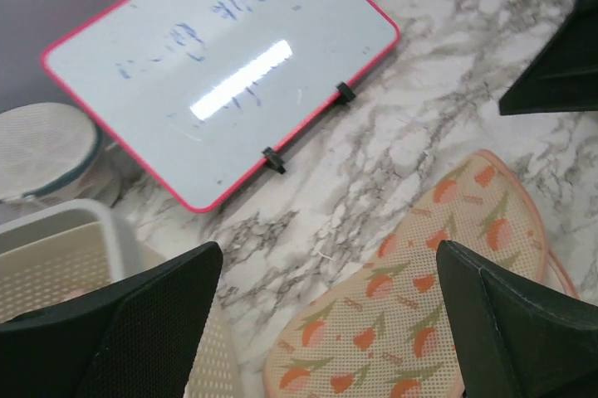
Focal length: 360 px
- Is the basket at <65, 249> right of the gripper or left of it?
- Left
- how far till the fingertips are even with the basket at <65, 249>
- 9.5 centimeters
